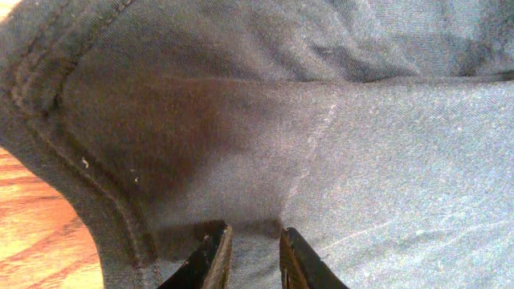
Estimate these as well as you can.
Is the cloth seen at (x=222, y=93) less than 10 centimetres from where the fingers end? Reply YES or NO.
YES

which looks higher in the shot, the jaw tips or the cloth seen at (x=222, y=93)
the cloth seen at (x=222, y=93)

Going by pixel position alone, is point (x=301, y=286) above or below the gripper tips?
below

